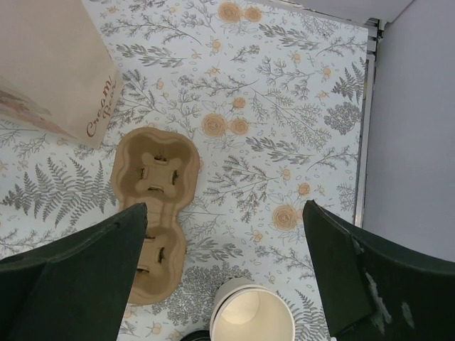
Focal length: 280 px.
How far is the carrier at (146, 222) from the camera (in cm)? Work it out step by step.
Real size ≈ 21.4 cm
Opposite edges: (132, 304), (163, 130)
Apparent size = sqrt((163 - 132)^2 + (304 - 130)^2) = 177 px
Distance = focal length * real size / apparent size = 280 * 21.4 / 177 = 33.9 cm
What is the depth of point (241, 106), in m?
0.452
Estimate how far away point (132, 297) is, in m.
0.324
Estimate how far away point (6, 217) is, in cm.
38.8
